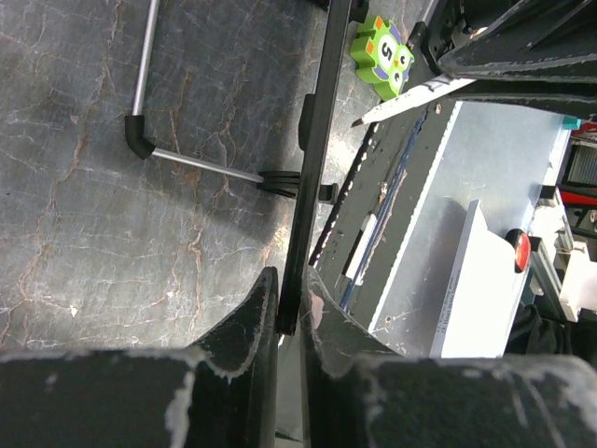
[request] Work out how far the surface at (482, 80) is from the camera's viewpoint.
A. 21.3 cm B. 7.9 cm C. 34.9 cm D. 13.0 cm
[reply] A. 21.3 cm
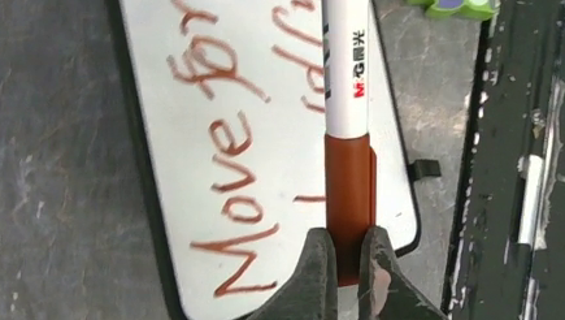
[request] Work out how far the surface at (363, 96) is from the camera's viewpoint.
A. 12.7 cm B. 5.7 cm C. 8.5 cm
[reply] A. 12.7 cm
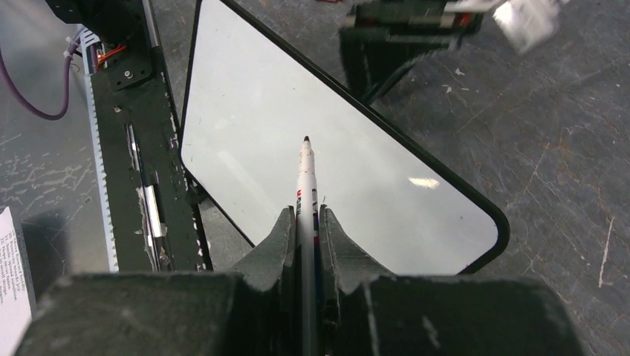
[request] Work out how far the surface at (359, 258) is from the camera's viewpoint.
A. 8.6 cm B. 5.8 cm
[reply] A. 8.6 cm
